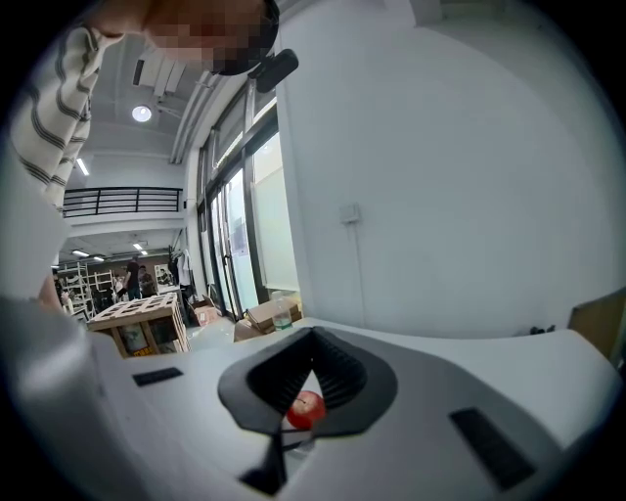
Are the camera and the surface at (x=423, y=284) more than 0.2 metres apart? Yes or no?
Yes.
Depth to the surface at (x=395, y=306), please. Answer in a sentence.
The surface at (x=395, y=306) sits about 0.559 metres away.
Tell me the distance between the surface at (x=395, y=306) and the surface at (x=397, y=292). Tell me briefly.
Around 0.066 metres, point to point.
Which object, the surface at (x=397, y=292) or the surface at (x=423, y=342), has more distance to the camera? Answer in a sentence.
I'd go with the surface at (x=397, y=292).
Need to know the nearer one: the surface at (x=335, y=178) or the surface at (x=224, y=341). Answer in a sentence.
The surface at (x=335, y=178) is closer to the camera.
Tell me the distance from the viewpoint to the surface at (x=212, y=149). Tell me briefly.
2.422 metres.
